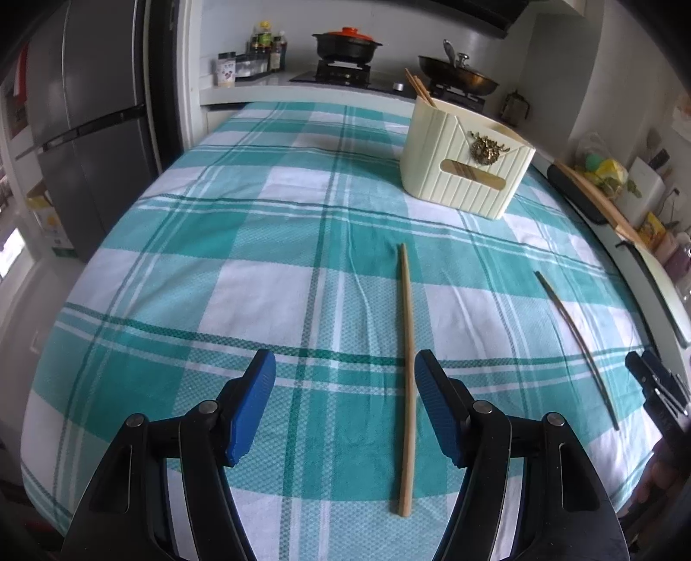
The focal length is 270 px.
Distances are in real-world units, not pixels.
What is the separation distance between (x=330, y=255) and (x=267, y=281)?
0.205ft

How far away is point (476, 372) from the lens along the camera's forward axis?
18.2cm

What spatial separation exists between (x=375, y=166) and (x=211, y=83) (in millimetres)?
651

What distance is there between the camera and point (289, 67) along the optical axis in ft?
2.938

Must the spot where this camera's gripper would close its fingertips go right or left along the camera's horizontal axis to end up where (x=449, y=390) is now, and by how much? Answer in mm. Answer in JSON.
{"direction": "right", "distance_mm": 37}

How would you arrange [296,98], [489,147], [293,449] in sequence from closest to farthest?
[293,449] < [489,147] < [296,98]

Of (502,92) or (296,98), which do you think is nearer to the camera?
(296,98)

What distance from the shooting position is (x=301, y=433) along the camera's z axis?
0.141 metres

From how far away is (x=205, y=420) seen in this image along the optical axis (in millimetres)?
66

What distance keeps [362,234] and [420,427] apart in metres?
0.187

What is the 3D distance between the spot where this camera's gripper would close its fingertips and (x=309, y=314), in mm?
72

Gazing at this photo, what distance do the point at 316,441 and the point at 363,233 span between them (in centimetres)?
19.8

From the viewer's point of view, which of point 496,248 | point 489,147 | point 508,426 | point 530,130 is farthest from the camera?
point 530,130

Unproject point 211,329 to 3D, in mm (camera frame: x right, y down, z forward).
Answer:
(-96, 32, 176)

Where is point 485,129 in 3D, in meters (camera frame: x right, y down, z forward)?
(0.167, -0.183, 0.242)

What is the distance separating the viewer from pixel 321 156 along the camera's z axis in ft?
1.231

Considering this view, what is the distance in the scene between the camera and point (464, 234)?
0.973 ft

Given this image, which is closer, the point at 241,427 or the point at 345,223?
the point at 241,427

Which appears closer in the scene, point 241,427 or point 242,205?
point 241,427

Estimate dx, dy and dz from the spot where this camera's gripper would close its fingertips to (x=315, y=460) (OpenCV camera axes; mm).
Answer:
(-16, 67, 0)

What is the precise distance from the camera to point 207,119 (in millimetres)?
611

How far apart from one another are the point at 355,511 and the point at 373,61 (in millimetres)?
1379

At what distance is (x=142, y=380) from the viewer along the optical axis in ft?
0.455

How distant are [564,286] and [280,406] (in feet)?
1.215

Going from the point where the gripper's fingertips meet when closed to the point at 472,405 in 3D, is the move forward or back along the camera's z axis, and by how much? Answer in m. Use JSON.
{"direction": "back", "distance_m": 0.056}

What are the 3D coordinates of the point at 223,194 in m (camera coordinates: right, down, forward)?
(-0.144, -0.109, 0.283)

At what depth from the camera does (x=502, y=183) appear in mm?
289
